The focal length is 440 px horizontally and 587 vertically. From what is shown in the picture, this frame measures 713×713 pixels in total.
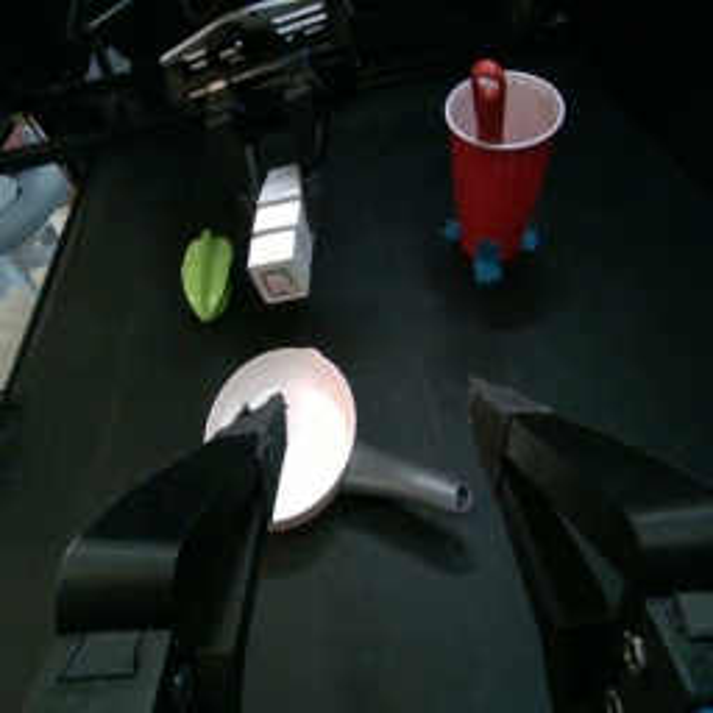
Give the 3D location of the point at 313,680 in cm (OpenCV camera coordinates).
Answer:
(-2.8, 14.9, 26.5)

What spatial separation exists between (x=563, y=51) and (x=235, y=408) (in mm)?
597

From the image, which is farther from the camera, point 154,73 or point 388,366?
point 154,73

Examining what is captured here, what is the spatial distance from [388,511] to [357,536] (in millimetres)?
26

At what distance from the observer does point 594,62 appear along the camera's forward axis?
1.973 feet

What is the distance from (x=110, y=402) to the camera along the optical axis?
39.9 centimetres

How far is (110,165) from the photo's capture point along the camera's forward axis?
0.62 meters

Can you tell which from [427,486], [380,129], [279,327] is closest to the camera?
[427,486]

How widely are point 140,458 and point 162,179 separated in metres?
0.34

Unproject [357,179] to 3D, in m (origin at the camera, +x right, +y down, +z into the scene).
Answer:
(-0.001, -0.157, 0.523)

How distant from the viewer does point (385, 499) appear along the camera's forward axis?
318 mm

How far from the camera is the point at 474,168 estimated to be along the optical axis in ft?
1.18

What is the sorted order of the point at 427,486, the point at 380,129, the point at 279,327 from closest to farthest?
1. the point at 427,486
2. the point at 279,327
3. the point at 380,129

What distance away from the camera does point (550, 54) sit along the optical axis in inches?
24.54

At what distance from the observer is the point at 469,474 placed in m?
0.32

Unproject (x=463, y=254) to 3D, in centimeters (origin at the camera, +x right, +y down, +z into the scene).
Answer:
(10.4, -7.4, 43.3)

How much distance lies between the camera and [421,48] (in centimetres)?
66.5

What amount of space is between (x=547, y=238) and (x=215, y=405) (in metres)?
0.33

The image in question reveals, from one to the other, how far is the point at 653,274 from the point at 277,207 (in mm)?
337

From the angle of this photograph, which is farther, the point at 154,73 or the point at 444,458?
the point at 154,73

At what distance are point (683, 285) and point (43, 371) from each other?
0.61m

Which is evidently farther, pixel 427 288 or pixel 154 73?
pixel 154 73

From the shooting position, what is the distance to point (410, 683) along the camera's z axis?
257mm
